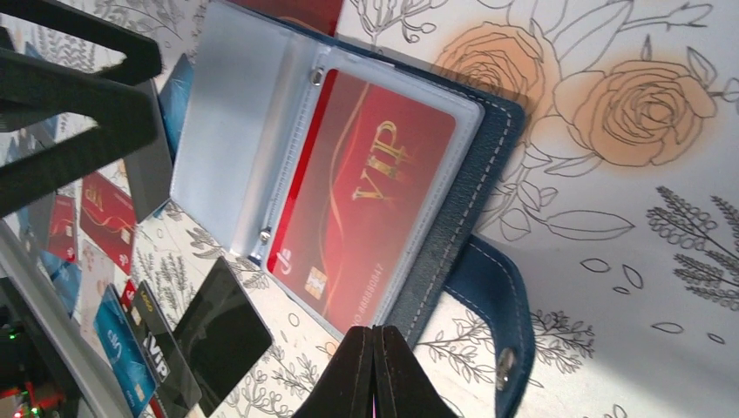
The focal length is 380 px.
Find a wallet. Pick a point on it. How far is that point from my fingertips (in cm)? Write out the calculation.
Where the fingertips would meet: pixel (378, 345), depth ≈ 9.5 cm
Wallet: pixel (345, 150), depth ≈ 13.1 cm
Forward = object depth - fingertip depth = 13.1 - 9.5 = 3.6 cm
Right of the fingertips ≈ -1.1 cm
Down from the fingertips ≈ -5.6 cm
Total distance = √(forward² + right² + down²) = √(3.6² + (-1.1)² + (-5.6)²) = 6.7 cm
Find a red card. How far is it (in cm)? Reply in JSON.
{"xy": [378, 134], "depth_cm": 12.3}
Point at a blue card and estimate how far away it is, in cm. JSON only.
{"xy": [134, 376], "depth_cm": 25.8}
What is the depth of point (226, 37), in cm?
15.4
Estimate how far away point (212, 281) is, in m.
0.199
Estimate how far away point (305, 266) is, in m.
0.146
